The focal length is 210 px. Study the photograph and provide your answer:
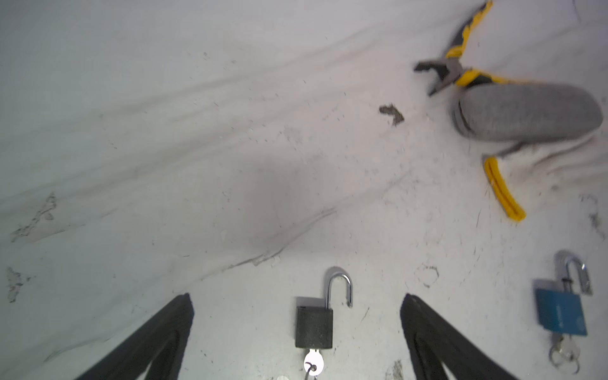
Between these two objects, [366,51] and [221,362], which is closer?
[221,362]

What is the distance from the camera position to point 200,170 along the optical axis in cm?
22.0

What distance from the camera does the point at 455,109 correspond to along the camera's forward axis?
9.87 inches

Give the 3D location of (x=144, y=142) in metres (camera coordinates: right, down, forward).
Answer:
(-0.161, -0.044, 0.224)

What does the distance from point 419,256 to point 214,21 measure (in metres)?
0.351

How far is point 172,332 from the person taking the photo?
8.1 centimetres

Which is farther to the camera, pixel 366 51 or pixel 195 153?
pixel 366 51

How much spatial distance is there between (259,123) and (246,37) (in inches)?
4.49

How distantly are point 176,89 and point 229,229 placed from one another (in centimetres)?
16.2

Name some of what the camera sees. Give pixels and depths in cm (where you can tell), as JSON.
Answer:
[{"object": "black padlock", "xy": [313, 327], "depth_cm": 18.1}, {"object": "silver key", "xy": [313, 364], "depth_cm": 18.4}, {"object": "blue padlock", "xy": [560, 313]}]

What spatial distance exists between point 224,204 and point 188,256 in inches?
2.15

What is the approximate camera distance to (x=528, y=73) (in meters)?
0.287

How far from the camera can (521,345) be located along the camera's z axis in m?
0.202

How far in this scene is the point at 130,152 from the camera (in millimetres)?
220

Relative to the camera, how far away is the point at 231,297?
0.193 meters

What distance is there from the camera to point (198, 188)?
216 millimetres

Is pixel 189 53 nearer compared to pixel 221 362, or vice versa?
pixel 221 362

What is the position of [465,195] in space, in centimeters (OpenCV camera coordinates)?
(18.4, 0.9, 23.5)
